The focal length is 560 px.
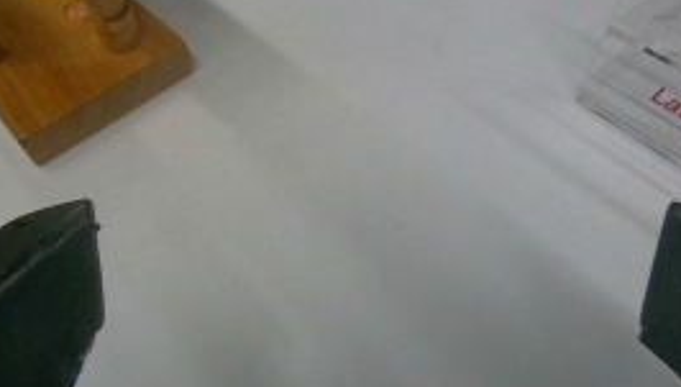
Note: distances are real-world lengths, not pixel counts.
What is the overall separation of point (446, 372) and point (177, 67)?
0.14 meters

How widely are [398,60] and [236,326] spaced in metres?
0.12

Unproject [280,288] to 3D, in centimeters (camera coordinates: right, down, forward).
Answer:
(-1.8, 2.8, 16.2)

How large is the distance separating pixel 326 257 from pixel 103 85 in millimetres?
99

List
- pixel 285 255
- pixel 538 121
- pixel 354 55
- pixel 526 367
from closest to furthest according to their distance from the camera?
pixel 526 367
pixel 285 255
pixel 538 121
pixel 354 55

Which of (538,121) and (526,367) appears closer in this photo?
(526,367)

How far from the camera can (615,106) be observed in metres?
0.19

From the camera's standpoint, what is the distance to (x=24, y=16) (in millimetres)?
213

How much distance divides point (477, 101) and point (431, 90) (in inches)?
0.67

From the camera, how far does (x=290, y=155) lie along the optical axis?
191 mm

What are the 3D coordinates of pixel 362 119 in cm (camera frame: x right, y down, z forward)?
(0.8, -2.7, 19.9)

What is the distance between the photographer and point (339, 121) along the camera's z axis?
0.653ft

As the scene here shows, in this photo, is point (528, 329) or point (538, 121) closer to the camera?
point (528, 329)

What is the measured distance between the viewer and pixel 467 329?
155 mm

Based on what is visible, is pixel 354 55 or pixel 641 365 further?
pixel 354 55

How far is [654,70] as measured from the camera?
0.577ft

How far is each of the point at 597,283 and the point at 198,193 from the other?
0.12 metres

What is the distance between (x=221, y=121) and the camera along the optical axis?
0.20 meters

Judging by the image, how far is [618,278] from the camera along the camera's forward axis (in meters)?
0.16

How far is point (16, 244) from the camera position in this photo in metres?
0.07

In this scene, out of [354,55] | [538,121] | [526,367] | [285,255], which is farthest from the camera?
[354,55]

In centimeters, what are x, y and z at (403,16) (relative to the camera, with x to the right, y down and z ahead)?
(2.6, -7.3, 23.2)

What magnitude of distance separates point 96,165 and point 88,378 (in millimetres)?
75
